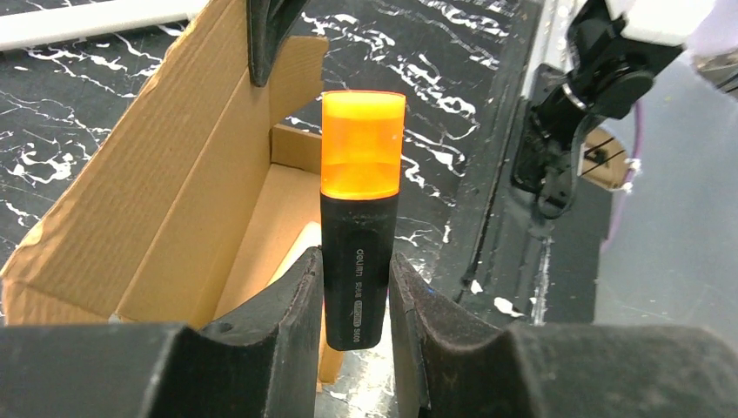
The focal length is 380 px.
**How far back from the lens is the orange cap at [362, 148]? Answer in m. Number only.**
0.117

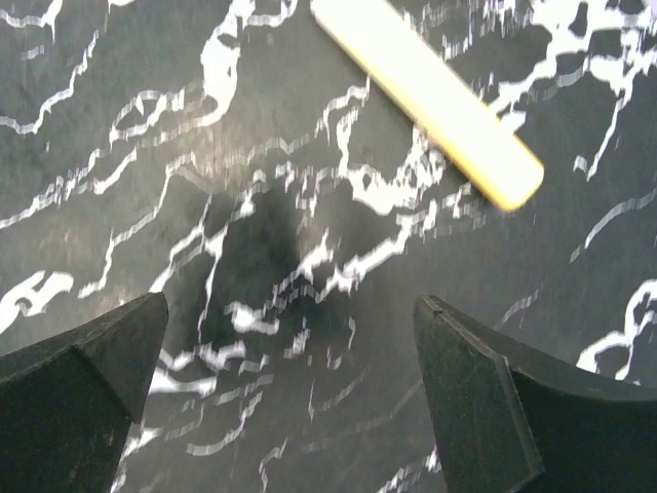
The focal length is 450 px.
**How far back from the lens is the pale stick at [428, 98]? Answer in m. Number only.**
0.182

